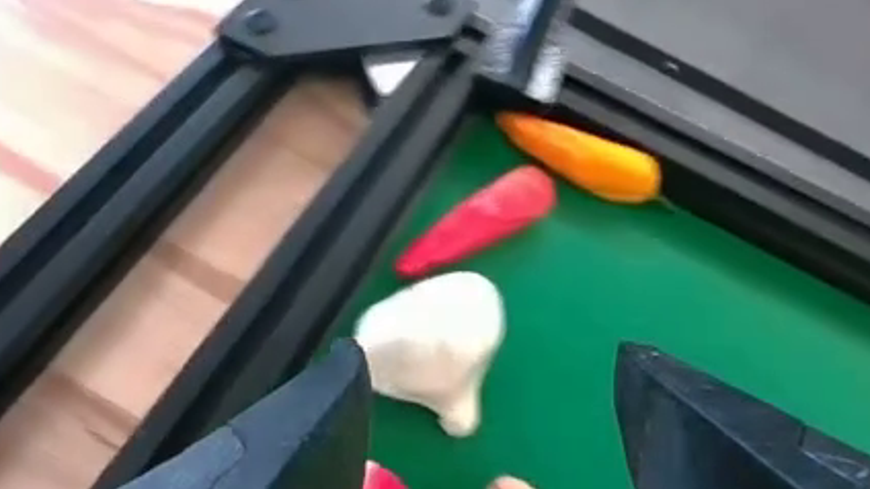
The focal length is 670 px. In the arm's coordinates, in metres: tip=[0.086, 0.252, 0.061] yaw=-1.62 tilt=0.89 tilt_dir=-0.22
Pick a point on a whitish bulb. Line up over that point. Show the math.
Whitish bulb: at (433, 344)
Spot straight below the gripper: (419, 464)
Gap right in the picture ≈ 0.000 m
Gap up in the picture ≈ 0.024 m
Picture right, in the arm's axes = (cos(yaw), sin(yaw)) = (cos(-1.62), sin(-1.62)) = (-0.049, -0.999)
Picture up, in the arm's axes = (-sin(yaw), cos(yaw)) = (0.999, -0.049)
Move = gap right × picture right + gap up × picture up = 0.000 × (-0.049, -0.999) + 0.024 × (0.999, -0.049) = (0.024, -0.001) m
New position = tip + move = (0.086, 0.252) + (0.024, -0.001) = (0.110, 0.251) m
Distance to move = √(0.024² + (-0.001)²) = 0.024 m
Lined up before moving (within 0.02 m)? 0.024 ≥ 0.02, so no
